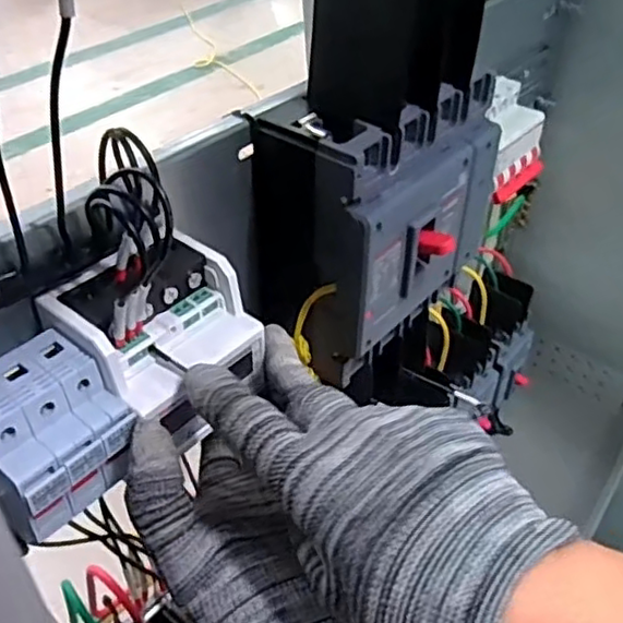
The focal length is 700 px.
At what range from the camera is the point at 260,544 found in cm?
29.1

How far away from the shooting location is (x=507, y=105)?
0.492 metres

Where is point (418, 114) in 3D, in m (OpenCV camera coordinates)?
(0.057, -0.106, 0.374)

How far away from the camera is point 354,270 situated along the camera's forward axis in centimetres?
37.7

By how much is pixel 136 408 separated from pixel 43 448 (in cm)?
3.9

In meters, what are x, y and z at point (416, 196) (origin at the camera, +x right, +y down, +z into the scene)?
(0.059, -0.064, 0.391)

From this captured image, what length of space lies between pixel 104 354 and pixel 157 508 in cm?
6.6

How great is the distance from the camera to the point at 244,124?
0.366 m

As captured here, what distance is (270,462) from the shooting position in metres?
0.246

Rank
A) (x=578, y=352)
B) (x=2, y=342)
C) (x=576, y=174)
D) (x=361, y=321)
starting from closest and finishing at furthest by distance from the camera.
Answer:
(x=2, y=342) < (x=361, y=321) < (x=576, y=174) < (x=578, y=352)

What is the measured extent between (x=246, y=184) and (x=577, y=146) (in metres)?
0.465

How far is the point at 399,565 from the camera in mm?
225

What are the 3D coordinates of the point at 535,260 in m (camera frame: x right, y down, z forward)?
(0.260, -0.060, 0.813)

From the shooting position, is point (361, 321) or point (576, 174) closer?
point (361, 321)

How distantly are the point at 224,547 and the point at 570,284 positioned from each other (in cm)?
62.3

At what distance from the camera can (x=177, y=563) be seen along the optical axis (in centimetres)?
27.5

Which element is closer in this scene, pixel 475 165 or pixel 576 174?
pixel 475 165

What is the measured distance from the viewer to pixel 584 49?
2.164 feet

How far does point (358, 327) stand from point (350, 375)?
0.162 feet

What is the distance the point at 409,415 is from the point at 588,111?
55.4 cm

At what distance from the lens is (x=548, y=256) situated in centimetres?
80.0

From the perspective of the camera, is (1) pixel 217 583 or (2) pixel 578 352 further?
(2) pixel 578 352

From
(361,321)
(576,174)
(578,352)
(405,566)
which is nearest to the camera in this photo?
(405,566)
